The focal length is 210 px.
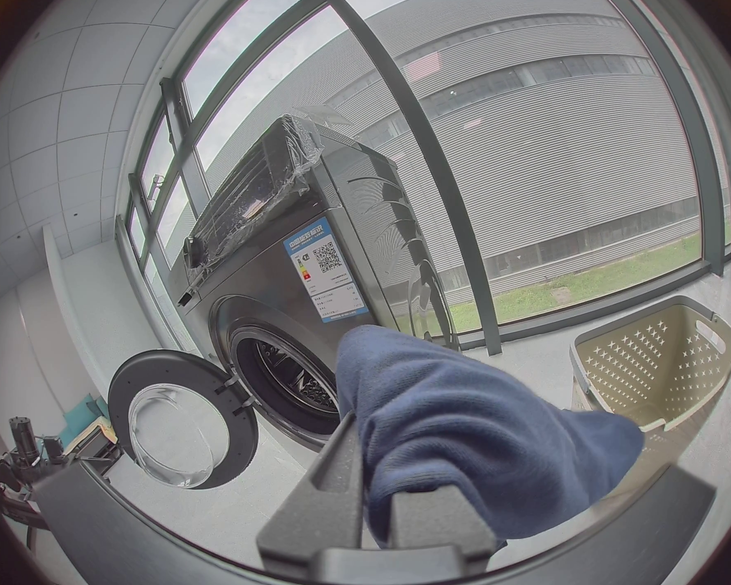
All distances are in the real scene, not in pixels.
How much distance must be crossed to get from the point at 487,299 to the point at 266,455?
1217mm

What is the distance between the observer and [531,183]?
0.67m

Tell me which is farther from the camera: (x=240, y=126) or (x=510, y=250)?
(x=240, y=126)

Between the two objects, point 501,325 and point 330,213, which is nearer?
point 330,213

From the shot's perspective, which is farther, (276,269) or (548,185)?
(548,185)

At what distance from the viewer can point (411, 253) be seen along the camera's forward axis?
40.1 cm

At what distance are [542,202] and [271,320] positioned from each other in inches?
40.94

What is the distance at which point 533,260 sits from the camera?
30.85 inches

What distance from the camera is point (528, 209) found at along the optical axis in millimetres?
719

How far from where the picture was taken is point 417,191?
0.85 meters

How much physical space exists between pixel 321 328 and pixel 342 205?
0.15 metres

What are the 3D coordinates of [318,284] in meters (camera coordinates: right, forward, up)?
(-0.055, 0.244, 0.010)

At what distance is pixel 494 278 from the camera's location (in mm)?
885

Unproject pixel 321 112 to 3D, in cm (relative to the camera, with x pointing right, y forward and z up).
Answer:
(-21.6, 84.2, 87.3)

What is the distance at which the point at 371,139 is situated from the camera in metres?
0.83

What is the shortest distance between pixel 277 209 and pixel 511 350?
1031mm

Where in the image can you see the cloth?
(468, 436)

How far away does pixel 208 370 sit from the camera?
45.7 cm
